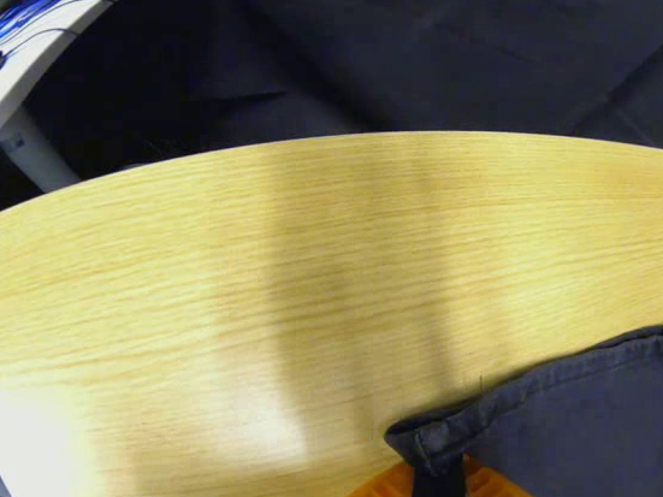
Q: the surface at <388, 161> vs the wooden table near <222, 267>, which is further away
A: the surface at <388, 161>
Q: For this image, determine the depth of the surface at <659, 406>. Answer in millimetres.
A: 130 millimetres
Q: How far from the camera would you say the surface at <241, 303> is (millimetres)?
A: 142 millimetres
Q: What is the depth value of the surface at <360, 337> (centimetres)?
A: 14.0 centimetres
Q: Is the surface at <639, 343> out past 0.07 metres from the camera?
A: yes
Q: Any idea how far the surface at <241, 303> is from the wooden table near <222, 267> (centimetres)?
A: 1.8 centimetres
